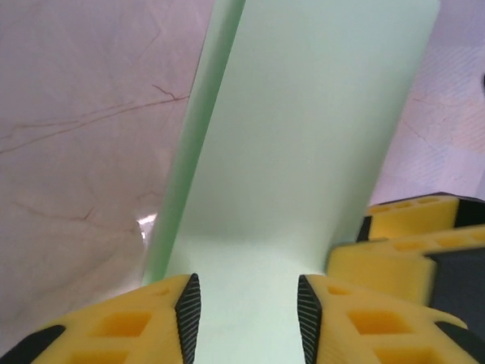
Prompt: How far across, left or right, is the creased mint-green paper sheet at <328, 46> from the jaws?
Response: 1.1 in to the right

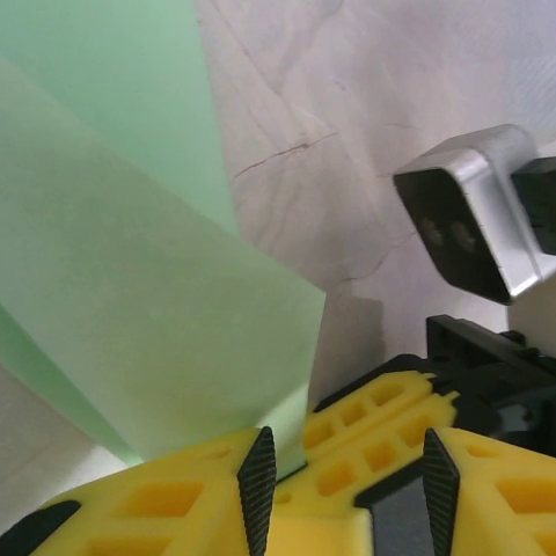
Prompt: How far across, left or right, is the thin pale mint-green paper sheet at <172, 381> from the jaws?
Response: 1.3 in to the left

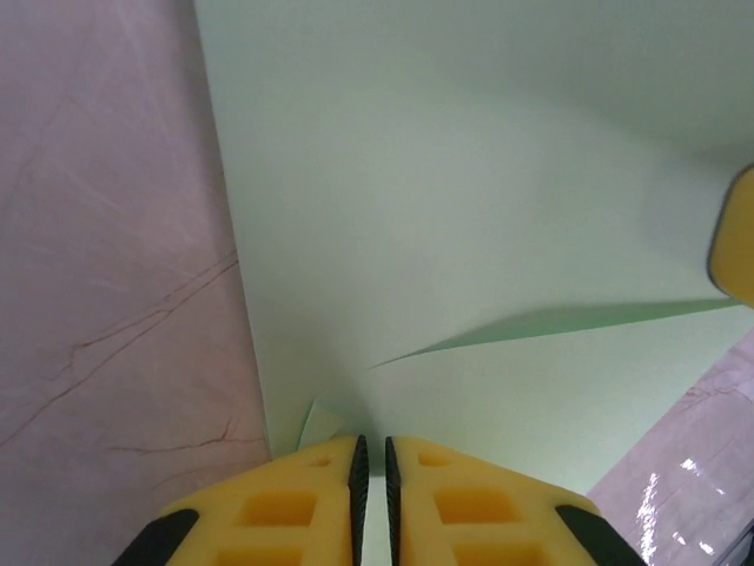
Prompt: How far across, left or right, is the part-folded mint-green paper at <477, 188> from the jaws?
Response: 0.8 in to the right

